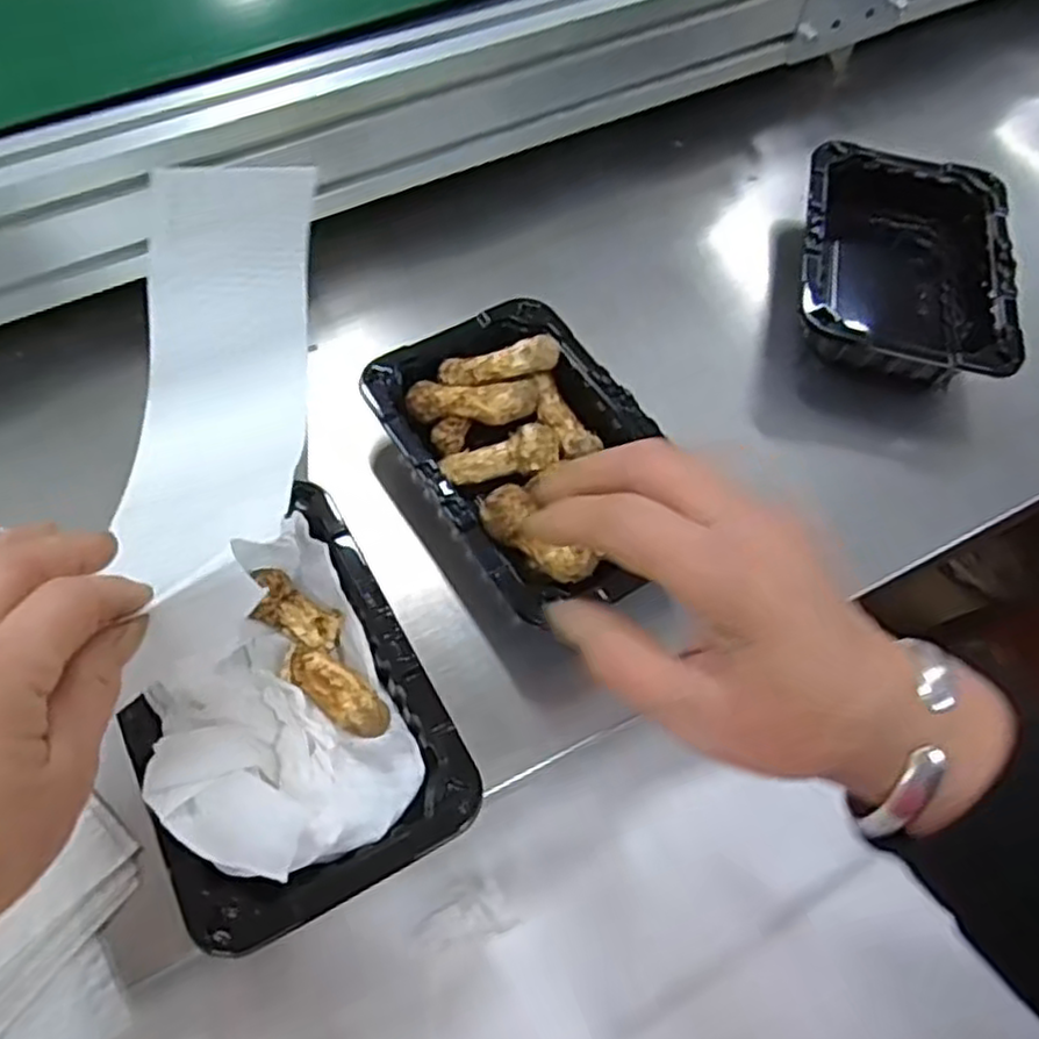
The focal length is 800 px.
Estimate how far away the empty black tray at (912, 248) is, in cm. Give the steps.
Edge pixels: (914, 157), (914, 383)
True span ≈ 14.9 cm
Span in the image = 383 - 157 = 226 px
Distance = focal length · true span / span in the image = 800 · 14.9 / 226 = 52.7 cm
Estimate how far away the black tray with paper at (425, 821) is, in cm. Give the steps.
Edge pixels: (294, 483), (476, 816)
True span ≈ 16.9 cm
Span in the image = √((476 - 294)² + (816 - 483)²) = 379 px
Distance = focal length · true span / span in the image = 800 · 16.9 / 379 = 35.7 cm
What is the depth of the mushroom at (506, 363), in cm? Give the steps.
Edge pixels: (437, 379), (560, 348)
True span ≈ 7.3 cm
Span in the image = √((560 - 437)² + (379 - 348)²) = 127 px
Distance = focal length · true span / span in the image = 800 · 7.3 / 127 = 46.0 cm
